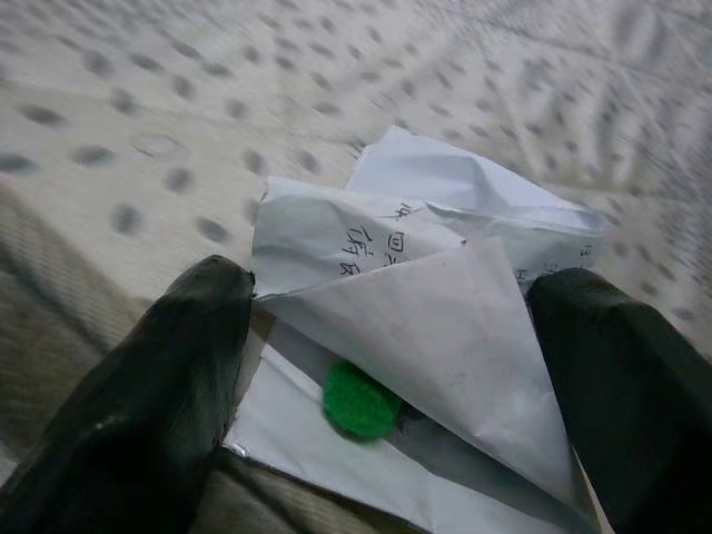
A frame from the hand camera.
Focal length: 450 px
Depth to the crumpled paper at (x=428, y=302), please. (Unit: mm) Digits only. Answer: 83
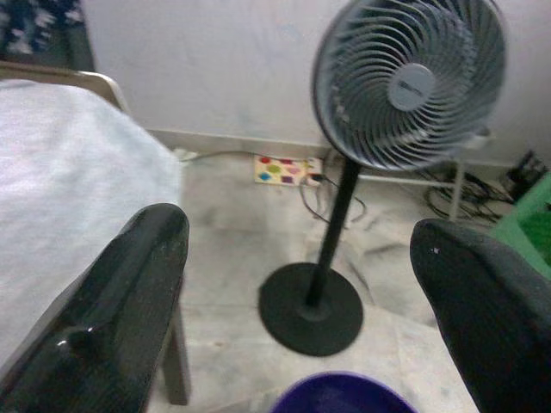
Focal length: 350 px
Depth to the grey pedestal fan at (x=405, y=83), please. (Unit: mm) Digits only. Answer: 463
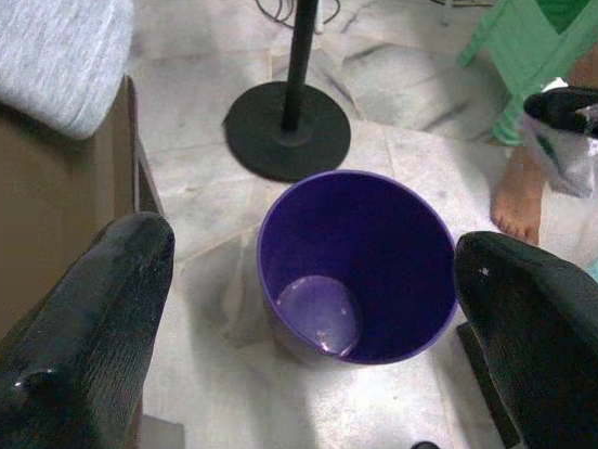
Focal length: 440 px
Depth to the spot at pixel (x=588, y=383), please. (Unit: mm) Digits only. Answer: 63
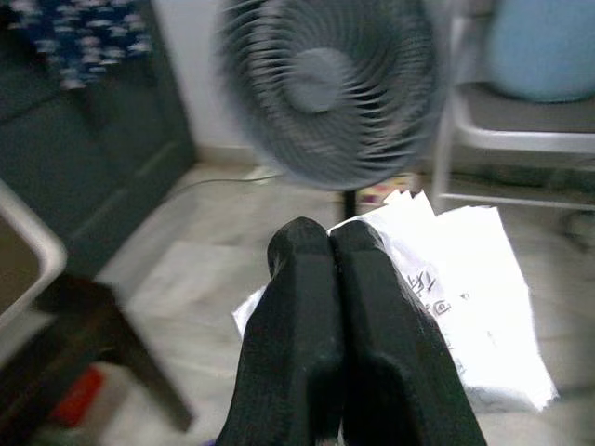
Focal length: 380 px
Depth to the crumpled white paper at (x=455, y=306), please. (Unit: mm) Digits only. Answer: 101
